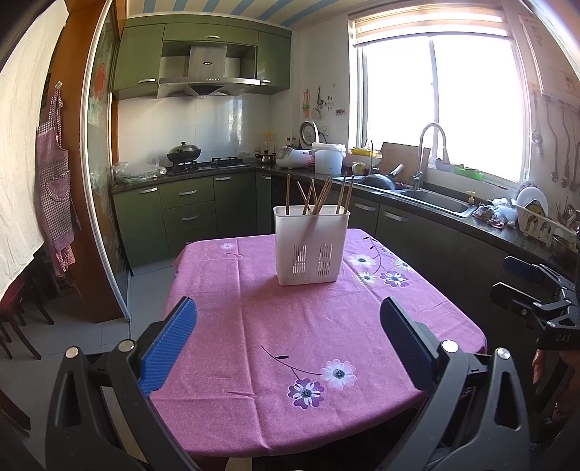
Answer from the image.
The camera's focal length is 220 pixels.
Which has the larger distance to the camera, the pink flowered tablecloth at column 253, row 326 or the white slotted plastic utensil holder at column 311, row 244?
The white slotted plastic utensil holder
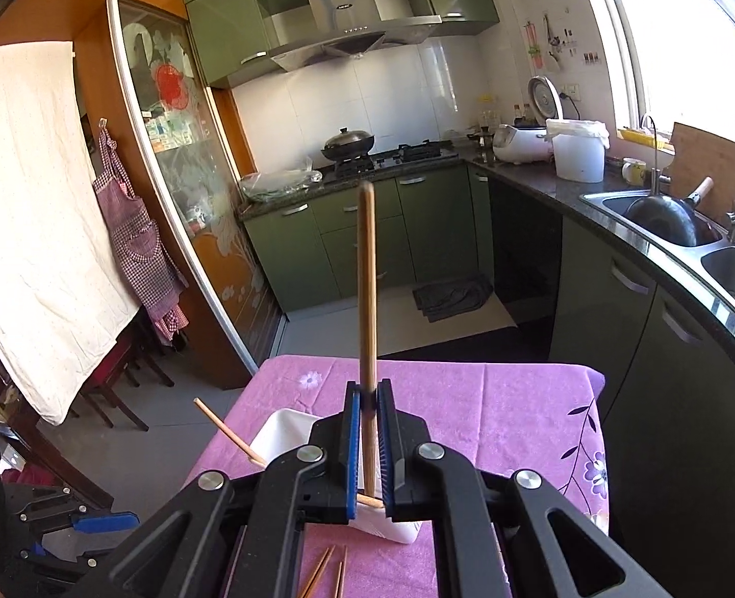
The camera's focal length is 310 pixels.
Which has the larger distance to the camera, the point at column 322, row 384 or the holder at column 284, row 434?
The point at column 322, row 384
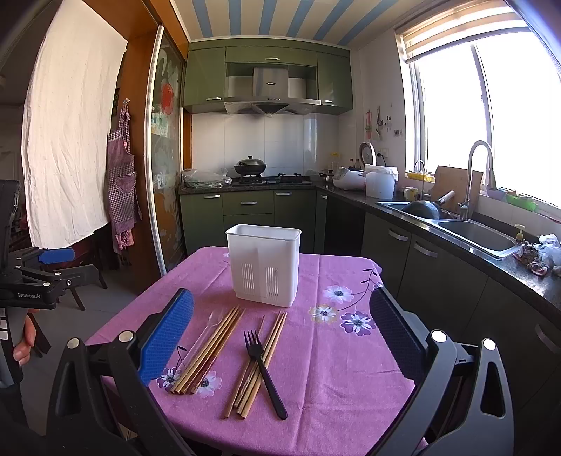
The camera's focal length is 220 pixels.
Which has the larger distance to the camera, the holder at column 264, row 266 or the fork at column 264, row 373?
The holder
